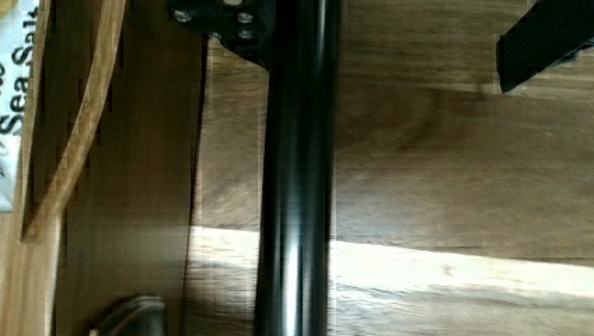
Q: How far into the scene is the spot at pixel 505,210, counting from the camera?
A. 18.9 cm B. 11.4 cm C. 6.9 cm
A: A.
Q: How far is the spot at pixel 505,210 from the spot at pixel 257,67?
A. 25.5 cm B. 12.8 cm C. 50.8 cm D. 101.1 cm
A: B.
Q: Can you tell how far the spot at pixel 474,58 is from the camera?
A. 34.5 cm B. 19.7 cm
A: B.
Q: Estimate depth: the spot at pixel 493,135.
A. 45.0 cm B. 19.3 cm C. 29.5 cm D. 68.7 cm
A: B.
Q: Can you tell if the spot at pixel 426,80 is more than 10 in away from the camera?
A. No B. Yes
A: A.
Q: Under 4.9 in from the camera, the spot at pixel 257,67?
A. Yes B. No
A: B.
